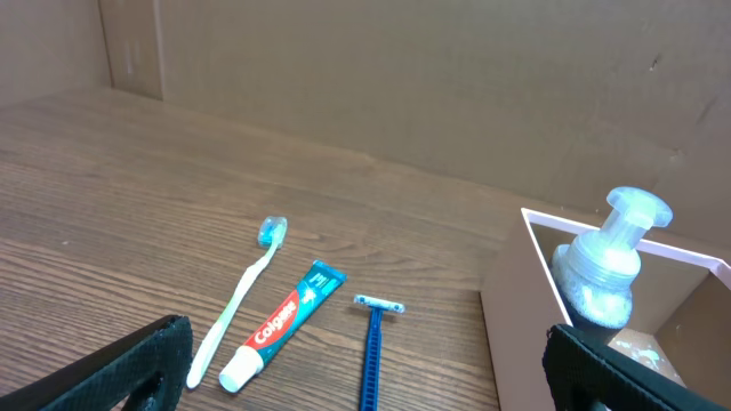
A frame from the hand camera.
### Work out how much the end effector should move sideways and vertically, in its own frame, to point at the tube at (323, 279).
1.5 inches left; 5.3 inches down

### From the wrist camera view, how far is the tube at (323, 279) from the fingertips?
9.7 inches

